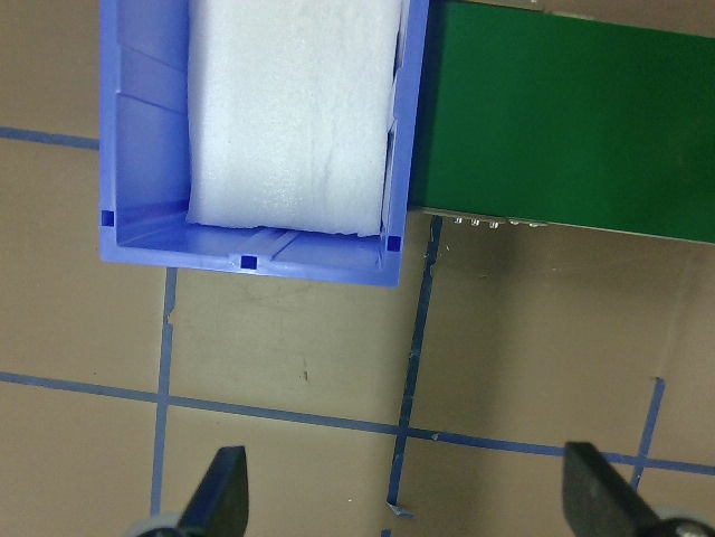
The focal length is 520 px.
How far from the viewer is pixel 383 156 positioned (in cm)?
43.0

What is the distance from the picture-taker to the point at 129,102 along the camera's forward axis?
342 mm

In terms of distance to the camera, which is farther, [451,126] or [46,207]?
[46,207]

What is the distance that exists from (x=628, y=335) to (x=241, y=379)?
37.2 centimetres

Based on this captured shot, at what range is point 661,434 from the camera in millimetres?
508

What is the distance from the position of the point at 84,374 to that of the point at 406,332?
12.51 inches

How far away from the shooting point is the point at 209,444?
0.52 meters

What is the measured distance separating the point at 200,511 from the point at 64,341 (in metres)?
0.47

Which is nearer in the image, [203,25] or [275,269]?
[275,269]

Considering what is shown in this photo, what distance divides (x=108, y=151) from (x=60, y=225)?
0.19 m

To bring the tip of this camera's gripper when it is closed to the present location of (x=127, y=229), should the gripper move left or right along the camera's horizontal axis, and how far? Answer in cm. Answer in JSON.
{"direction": "left", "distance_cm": 17.3}

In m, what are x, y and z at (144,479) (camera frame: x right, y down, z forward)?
(-0.220, 0.213, 0.528)

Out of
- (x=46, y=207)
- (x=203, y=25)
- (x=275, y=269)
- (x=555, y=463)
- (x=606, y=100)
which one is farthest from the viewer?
(x=555, y=463)

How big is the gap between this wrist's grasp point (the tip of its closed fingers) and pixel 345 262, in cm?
21.5

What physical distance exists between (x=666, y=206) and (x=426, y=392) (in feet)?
0.86

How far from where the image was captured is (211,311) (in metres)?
0.49

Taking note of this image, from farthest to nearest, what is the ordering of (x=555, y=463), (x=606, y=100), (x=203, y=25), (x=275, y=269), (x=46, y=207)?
(x=555, y=463)
(x=46, y=207)
(x=203, y=25)
(x=606, y=100)
(x=275, y=269)

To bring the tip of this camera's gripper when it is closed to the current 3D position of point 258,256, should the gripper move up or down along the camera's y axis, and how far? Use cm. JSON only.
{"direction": "up", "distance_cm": 6.7}

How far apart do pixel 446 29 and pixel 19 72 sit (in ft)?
1.22

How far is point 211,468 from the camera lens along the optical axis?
0.433 feet

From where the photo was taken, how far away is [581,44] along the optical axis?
0.38 m

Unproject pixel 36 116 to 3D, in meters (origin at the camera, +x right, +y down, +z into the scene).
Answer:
(-0.291, -0.138, 0.463)

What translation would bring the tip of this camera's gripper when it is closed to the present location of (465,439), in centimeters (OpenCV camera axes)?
(9.1, 10.9, 35.2)

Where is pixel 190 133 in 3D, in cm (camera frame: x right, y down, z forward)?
(-14.1, -11.3, 42.9)

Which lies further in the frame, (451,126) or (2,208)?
(2,208)

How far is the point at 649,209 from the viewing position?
0.40 m

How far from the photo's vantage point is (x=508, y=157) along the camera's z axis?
1.284 feet
